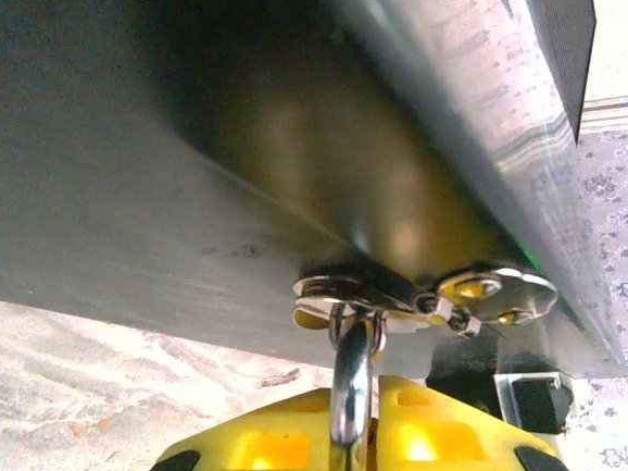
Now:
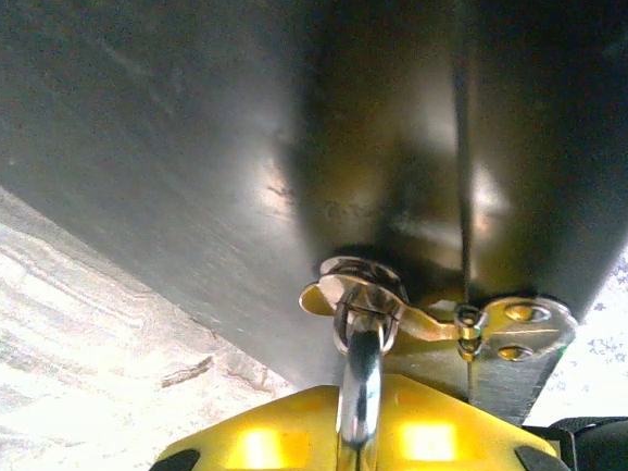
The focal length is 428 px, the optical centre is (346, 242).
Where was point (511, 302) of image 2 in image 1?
[456, 282]
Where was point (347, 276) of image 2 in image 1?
moved
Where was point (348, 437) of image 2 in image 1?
moved
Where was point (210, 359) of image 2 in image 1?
[297, 370]
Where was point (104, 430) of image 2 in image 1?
[223, 410]
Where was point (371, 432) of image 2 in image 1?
moved
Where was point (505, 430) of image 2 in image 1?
on the gripper
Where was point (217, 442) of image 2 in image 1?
on the gripper
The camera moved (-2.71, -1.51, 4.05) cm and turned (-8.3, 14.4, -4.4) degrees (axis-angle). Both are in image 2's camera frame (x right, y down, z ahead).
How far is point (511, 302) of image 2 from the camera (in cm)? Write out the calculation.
Same point in image 1: (456, 282)
Lens distortion: small
Without the rotation = (456, 282) rotated by (8.3, -14.4, 4.4) degrees = (345, 223)
Parallax in x = 345 - 511 = -166 px
Pixels from centre = 345 - 346 = -1 px
Depth = (focal length * move right - pixels from centre * move ahead) / parallax = (428 * (-2.71) - (-1) * 4.05) / (-166) = (-1159.88 - (-4.05)) / (-166) = -1155.83 / (-166) = 7.0 cm
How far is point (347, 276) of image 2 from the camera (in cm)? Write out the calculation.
Same point in image 1: it moved, so can't triangulate
Depth by eye ≈ 7.4 cm
